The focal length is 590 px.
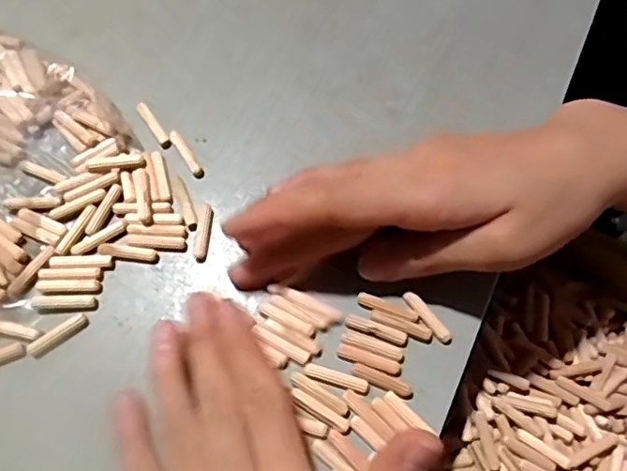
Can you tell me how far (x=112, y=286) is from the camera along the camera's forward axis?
287 millimetres

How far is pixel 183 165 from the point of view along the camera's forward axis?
308 millimetres

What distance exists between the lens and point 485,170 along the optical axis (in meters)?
0.241

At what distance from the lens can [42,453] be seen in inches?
10.17

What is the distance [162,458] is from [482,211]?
165 millimetres

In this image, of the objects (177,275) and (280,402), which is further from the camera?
(177,275)

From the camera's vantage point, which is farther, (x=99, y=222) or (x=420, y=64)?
(x=420, y=64)

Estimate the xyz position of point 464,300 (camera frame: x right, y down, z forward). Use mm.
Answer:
(72, 31, 279)

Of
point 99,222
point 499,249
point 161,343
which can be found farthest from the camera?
point 99,222

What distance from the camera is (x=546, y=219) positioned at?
0.237 m

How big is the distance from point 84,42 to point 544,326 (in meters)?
0.312

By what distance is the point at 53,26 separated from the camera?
342 mm

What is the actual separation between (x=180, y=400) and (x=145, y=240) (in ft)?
0.275

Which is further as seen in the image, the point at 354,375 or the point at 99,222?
the point at 99,222

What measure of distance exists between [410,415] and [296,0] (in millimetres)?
244

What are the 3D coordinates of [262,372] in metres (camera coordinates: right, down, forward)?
(-0.021, 0.058, 0.248)

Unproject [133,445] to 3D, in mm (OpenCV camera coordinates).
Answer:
(-76, 88, 247)

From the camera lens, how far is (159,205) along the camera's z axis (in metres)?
0.299

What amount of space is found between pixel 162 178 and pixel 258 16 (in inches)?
4.56

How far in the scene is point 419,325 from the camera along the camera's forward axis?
27.5cm

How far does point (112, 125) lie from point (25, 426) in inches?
6.07

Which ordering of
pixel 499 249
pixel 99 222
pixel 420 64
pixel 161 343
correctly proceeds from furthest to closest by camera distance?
pixel 420 64
pixel 99 222
pixel 161 343
pixel 499 249

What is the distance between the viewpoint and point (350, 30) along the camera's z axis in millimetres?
346
